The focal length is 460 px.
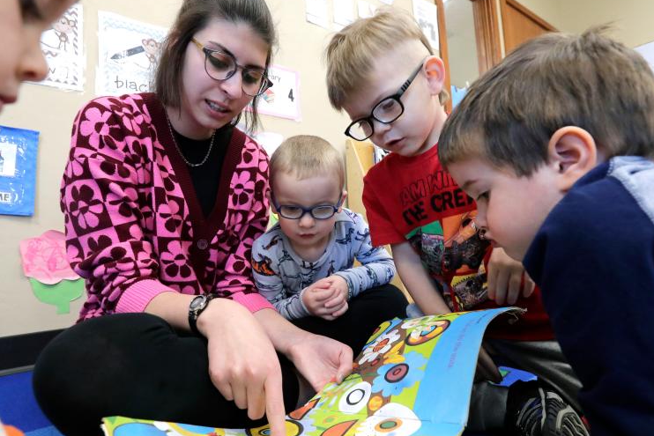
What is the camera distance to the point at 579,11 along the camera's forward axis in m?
3.31

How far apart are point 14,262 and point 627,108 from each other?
1272 millimetres

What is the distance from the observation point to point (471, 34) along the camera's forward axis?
3.10 metres

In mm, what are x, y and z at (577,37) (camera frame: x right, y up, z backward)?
(288, 208, -544)

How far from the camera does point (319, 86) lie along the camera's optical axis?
1.80m

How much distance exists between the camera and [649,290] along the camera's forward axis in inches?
14.0

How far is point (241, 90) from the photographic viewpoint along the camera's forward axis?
76 centimetres

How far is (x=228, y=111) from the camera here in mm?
784

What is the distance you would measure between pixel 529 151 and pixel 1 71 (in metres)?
0.46

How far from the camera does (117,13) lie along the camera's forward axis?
130 cm

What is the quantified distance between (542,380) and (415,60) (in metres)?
0.57

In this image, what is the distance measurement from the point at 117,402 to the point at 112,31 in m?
1.14

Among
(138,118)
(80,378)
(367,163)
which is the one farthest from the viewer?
(367,163)

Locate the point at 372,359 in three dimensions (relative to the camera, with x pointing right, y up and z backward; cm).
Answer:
(6, -20, -66)

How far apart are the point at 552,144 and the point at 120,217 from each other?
574mm

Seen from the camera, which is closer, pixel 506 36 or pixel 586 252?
pixel 586 252

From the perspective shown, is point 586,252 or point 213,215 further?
point 213,215

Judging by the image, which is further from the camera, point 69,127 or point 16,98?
point 69,127

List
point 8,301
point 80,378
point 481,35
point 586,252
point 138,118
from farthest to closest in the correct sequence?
point 481,35 > point 8,301 > point 138,118 > point 80,378 > point 586,252

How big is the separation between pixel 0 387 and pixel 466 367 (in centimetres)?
102

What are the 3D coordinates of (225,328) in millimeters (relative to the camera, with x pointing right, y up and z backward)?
(-118, -128, -522)

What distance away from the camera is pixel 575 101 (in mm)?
485

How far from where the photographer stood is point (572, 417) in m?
0.55
